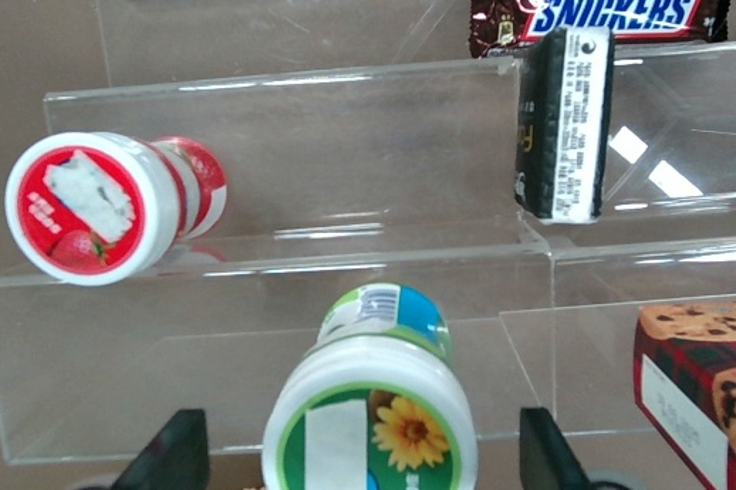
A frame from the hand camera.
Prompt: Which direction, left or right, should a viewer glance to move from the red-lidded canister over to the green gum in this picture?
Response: Right.

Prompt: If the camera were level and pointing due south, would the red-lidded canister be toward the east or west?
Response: East.

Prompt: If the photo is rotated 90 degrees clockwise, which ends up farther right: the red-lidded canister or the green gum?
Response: The red-lidded canister.

